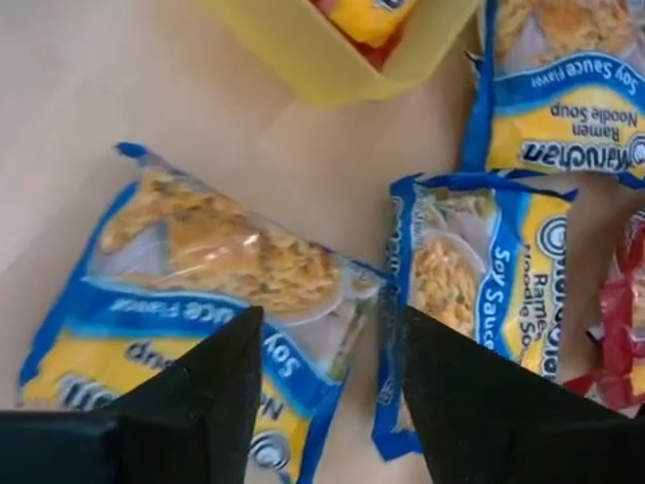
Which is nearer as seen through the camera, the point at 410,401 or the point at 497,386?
the point at 497,386

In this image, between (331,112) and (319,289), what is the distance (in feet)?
0.31

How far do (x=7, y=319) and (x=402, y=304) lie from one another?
0.587 feet

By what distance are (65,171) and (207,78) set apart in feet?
0.25

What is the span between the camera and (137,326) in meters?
0.17

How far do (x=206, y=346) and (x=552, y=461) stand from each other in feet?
0.18

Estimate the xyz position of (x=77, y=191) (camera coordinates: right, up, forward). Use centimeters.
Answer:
(-10.7, 2.2, 18.1)

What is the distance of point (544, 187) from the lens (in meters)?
0.27

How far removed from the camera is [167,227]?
0.17 metres

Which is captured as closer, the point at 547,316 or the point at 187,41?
the point at 187,41

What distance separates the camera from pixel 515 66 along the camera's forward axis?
0.798 ft

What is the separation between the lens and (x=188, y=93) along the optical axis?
20.0cm

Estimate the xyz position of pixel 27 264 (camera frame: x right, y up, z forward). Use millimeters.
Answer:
(-125, -9, 174)

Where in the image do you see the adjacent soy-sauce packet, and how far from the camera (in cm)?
(461, 303), 22.6 cm

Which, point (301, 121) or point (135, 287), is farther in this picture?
point (301, 121)

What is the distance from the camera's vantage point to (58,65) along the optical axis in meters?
0.18

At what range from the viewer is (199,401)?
2.34 inches

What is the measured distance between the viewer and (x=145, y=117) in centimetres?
19.2
